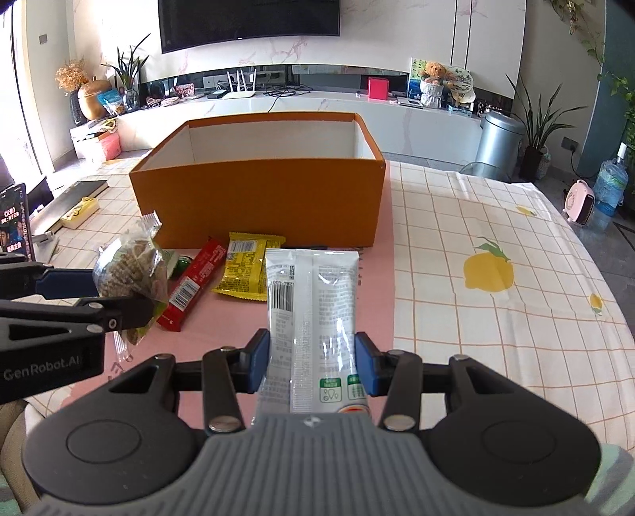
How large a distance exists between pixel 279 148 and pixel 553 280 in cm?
47.6

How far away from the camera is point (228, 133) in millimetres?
446

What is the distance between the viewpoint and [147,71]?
5.140 feet

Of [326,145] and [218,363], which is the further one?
[326,145]

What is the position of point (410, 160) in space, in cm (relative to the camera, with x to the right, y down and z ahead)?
(53.8, -60.9, 155.4)

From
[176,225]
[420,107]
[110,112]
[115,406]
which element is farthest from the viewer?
[110,112]

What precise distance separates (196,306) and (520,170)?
202.3 centimetres

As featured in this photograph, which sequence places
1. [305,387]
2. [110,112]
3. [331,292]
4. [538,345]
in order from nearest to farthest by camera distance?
1. [305,387]
2. [331,292]
3. [538,345]
4. [110,112]

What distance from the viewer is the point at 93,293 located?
154mm

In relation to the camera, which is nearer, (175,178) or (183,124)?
(175,178)

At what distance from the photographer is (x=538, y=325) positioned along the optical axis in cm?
26.8

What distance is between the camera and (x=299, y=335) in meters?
0.143

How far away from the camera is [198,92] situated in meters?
1.697

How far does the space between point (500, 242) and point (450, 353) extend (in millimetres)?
227

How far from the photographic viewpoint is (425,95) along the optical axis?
56.81 inches

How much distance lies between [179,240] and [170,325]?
12.8 centimetres

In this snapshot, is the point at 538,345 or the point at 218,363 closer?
the point at 218,363

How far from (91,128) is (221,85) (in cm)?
101.6

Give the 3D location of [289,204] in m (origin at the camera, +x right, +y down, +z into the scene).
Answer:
(-0.029, -0.069, 0.319)

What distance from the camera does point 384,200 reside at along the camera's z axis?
44.7cm

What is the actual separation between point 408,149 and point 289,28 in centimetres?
101.1

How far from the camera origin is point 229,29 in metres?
1.295

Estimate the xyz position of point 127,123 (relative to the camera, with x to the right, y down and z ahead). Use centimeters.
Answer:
(-135.0, -103.4, 162.4)
